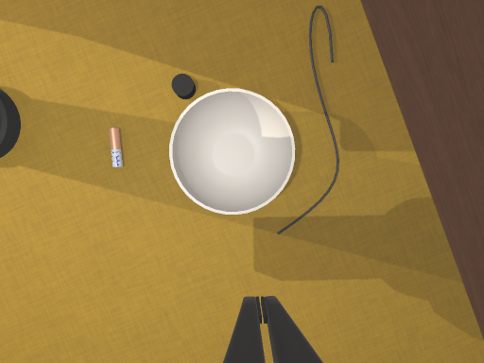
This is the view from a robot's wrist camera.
Compute the up-down displacement of the bowl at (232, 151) from the gripper's pointing axis in the end effector's frame. Measure in centimeters.
Answer:
Nudge it 9.4 cm up.
Which way is the bowl from the fingertips, left or right, and how far, in centimeters?
Answer:
2.0 cm left, more or less.
Which side would I find the battery on relative to my fingers, left or right?
Answer:
Left!
Is the cap positioned less than 39 cm from the arm's fingertips? Answer yes or no.
Answer:
Yes
to get to the point at (371, 306), which way does the gripper go and how far on each axis
Measure in centimeters.
Answer:
To get to the point at (371, 306): 15.2 cm right, 9.6 cm down and 16.4 cm forward.
In the wrist camera image, what side-to-side and up-down translation aligns the tool tip with the point at (8, 212), in centimeters?
Answer:
You'd go 28.3 cm left and 2.3 cm up.
pointing at the point at (33, 329): required horizontal and vertical move
Measure in centimeters.
Answer:
26.0 cm left and 12.0 cm down, roughly.
